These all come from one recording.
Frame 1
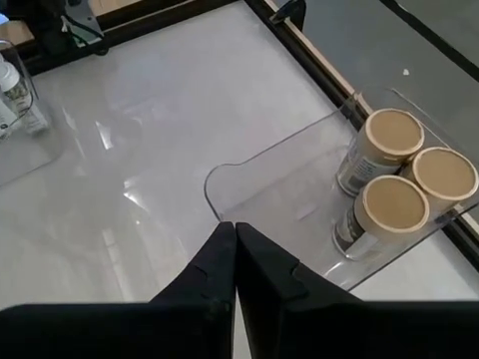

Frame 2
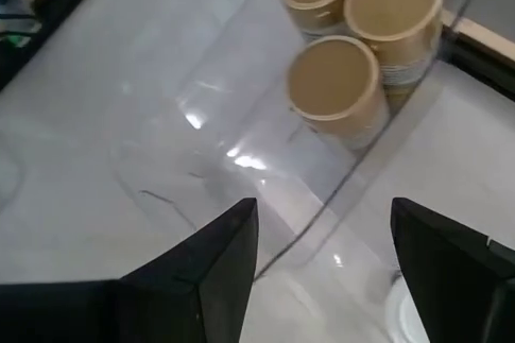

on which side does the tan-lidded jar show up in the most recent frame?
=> Right.
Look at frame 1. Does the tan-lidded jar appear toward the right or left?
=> Right.
